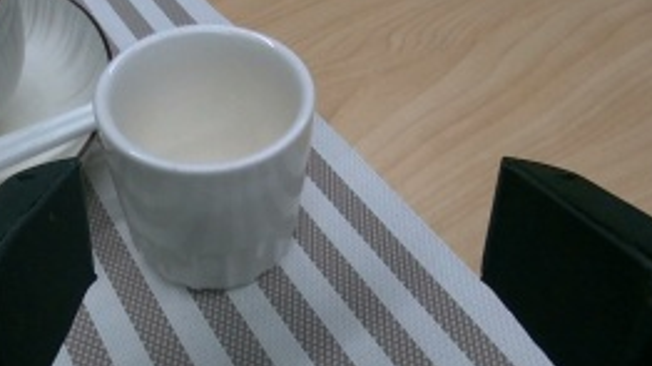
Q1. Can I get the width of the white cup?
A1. around 5.6cm

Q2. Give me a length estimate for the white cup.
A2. around 8.6cm

